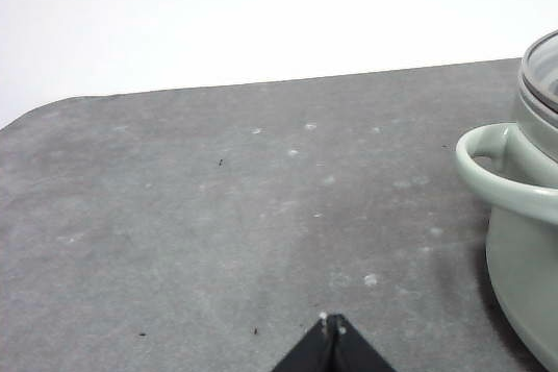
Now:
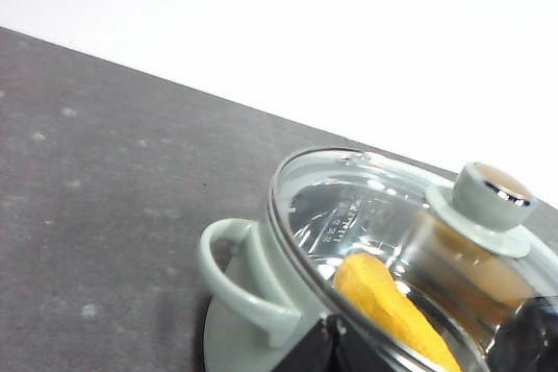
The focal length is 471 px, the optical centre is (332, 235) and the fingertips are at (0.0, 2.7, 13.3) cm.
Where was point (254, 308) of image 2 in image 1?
[546, 201]
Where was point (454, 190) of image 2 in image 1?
out of view
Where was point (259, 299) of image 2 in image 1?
[549, 189]
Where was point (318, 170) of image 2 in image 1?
out of view
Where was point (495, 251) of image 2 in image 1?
out of view
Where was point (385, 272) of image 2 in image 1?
out of view
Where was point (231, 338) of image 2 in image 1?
[527, 257]
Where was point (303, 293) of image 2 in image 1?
out of view
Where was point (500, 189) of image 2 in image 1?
out of view
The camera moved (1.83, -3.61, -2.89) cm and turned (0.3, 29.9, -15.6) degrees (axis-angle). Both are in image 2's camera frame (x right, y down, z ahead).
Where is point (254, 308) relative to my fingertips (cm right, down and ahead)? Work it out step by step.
In image 1: (546, 201)
Lens distortion: small
Corrected for the turn = (546, 201) rotated by (-0.3, -29.9, 15.6) degrees = (291, 228)
Parallax in y = 228 - 308 = -80 px
Pixels from centre = 228 - 235 = -7 px
Depth = (focal length · move down - pixels from centre · move ahead) / parallax = (471 · (-3.61) - (-7) · (-2.89)) / (-80) = (-1700.31 - 20.23) / (-80) = -1720.54 / (-80) = 21.5 cm
Right of the camera = (x - centre x) · depth / focal length = (254 - 332) · 21.5 / 471 = -3.6 cm
Down from the camera = (y - centre y) · depth / focal length = (308 - 235) · 21.5 / 471 = 3.3 cm
From the fingertips = (right, down, depth) - fingertips = (-3.6, 3.3, 21.5) - (0.0, 2.7, 13.3) = (-3.6, 0.6, 8.2) cm
Between the fingers? no
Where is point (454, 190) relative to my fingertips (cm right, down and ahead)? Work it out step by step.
In image 1: out of view, so can't triangulate
Estimated depth ≈ 28.4 cm
Right of the camera = (x - centre x) · depth / focal length = (454 - 332) · 28.4 / 471 = 7.4 cm
Down from the camera = (y - centre y) · depth / focal length = (190 - 235) · 28.4 / 471 = -2.7 cm
From the fingertips = (right, down, depth) - fingertips = (7.4, -2.7, 28.4) - (0.0, 2.7, 13.3) = (7.4, -5.4, 15.1) cm
Between the fingers? no
